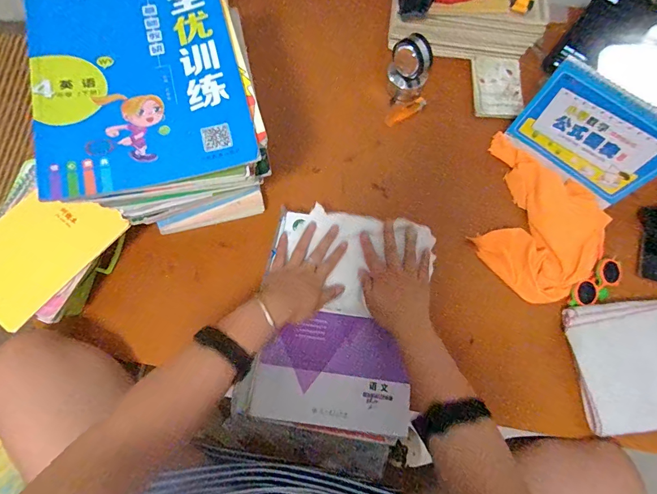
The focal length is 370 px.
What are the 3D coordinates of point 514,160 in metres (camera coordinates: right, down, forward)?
(0.319, -0.149, 0.629)

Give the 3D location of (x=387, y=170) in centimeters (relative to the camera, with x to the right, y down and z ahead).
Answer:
(10.4, -13.7, 65.4)

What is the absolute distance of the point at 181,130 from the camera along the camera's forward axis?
0.389 meters

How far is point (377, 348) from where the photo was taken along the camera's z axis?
51.5 cm

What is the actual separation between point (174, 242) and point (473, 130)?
0.559 meters

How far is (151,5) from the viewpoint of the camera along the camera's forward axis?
43.0 centimetres

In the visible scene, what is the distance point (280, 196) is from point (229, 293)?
184 mm

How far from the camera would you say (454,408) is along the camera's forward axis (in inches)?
14.75

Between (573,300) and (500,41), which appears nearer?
(573,300)

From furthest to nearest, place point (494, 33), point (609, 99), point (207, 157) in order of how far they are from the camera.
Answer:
point (494, 33) → point (609, 99) → point (207, 157)

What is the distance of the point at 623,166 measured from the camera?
0.548m

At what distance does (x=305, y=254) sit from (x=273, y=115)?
269mm

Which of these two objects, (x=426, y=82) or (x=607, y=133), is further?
(x=426, y=82)

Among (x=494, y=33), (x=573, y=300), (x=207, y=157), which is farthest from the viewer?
(x=494, y=33)

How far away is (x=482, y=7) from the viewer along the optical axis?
616mm

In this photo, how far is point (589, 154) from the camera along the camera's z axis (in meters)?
0.571

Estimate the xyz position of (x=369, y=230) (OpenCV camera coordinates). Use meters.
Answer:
(0.063, -0.025, 0.563)

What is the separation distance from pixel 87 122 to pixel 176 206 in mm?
162

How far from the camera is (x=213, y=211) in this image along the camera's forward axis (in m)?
0.585

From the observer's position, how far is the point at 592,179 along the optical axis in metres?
0.596

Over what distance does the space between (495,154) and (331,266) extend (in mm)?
360

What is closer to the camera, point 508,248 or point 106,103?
point 106,103

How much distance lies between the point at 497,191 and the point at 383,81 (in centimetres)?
29.2
